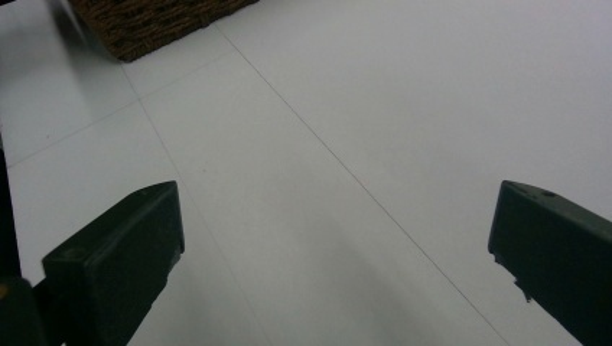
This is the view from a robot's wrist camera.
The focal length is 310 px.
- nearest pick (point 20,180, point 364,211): point 364,211
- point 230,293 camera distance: 17cm
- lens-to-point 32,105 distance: 27cm
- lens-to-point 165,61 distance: 28cm
